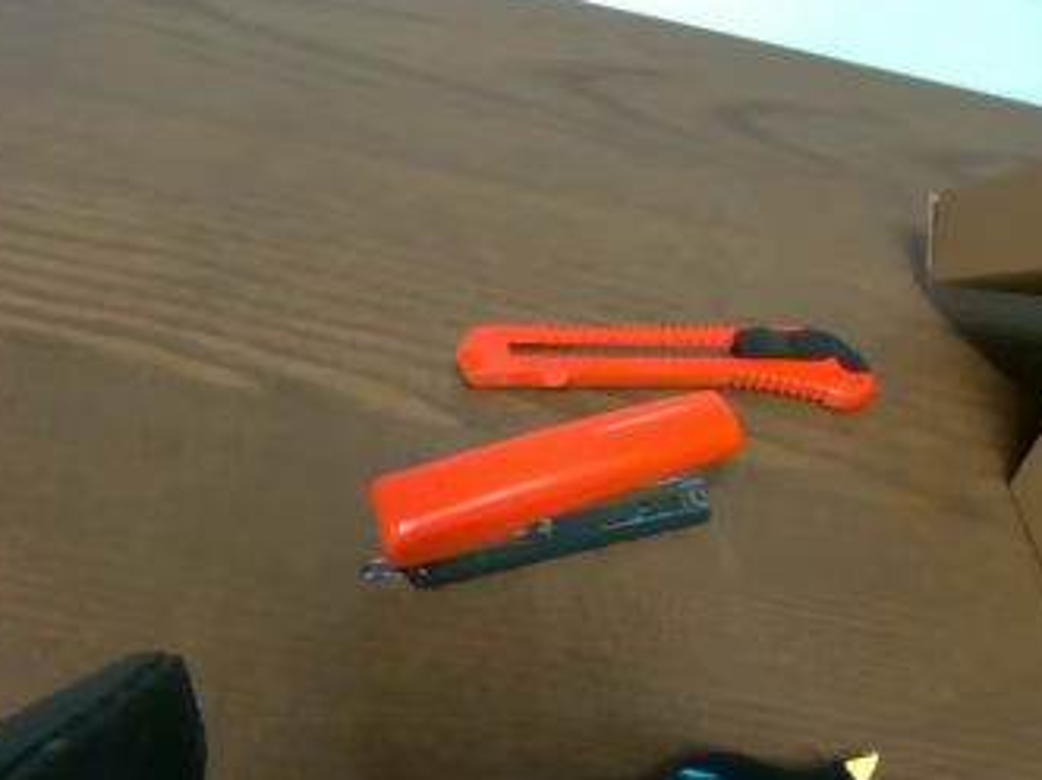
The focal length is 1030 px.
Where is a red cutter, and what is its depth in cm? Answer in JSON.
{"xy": [788, 363], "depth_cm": 36.1}
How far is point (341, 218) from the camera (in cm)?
38.7
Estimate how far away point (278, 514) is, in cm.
28.1
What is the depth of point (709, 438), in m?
0.29
